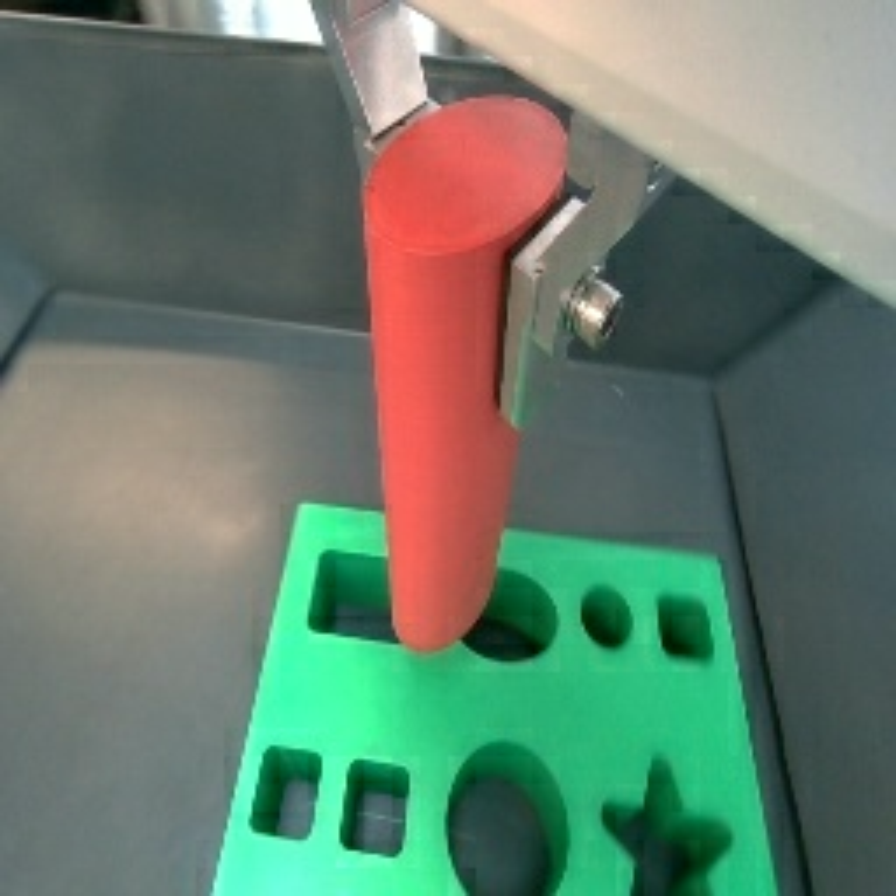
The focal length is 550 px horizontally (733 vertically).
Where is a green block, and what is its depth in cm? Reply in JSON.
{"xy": [621, 715], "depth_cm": 25.4}
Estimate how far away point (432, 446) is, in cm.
14.1
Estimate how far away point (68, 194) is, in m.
0.394
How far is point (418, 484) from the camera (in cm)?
15.1
